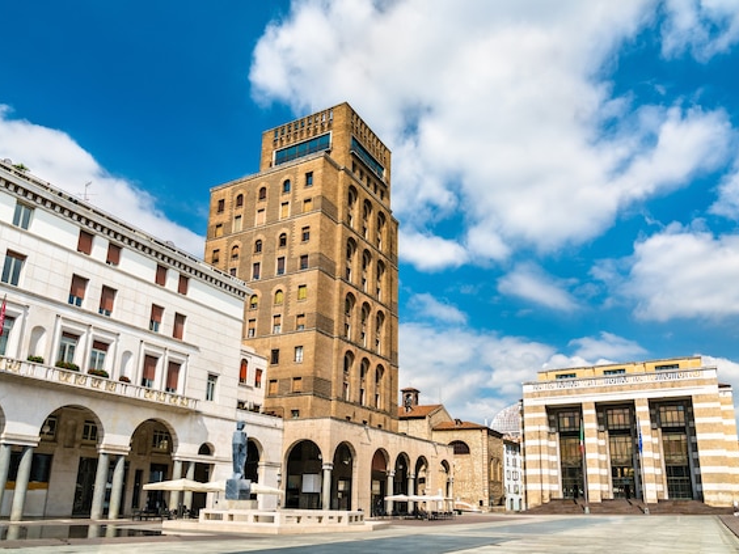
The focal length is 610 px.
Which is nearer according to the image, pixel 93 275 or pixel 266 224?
pixel 93 275

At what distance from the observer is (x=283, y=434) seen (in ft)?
167

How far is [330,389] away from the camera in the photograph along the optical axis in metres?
55.8

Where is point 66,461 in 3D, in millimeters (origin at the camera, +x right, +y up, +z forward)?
(-17880, -10884, 36411)

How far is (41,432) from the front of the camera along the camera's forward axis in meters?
34.8

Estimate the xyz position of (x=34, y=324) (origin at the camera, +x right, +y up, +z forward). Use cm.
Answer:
(-1781, -250, 3288)

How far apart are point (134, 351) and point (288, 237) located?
80.2 ft

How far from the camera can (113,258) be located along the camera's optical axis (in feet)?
127

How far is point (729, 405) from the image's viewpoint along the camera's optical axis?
75.4m

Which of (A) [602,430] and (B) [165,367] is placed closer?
(B) [165,367]

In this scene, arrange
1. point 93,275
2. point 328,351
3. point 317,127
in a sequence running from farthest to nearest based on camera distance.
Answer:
point 317,127 > point 328,351 > point 93,275

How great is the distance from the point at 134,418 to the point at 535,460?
5355 cm

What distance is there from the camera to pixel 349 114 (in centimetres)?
6590

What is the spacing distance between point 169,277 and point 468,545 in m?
29.5

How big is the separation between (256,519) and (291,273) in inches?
1315

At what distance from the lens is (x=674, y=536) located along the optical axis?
26.8 meters

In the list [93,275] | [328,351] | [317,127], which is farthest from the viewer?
[317,127]

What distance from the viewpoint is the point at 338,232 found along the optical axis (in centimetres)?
6097

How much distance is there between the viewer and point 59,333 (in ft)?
112

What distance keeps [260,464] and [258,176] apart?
30610 mm

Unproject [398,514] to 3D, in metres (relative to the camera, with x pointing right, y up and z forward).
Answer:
(2.79, -22.51, 58.32)

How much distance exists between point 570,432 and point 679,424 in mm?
12372
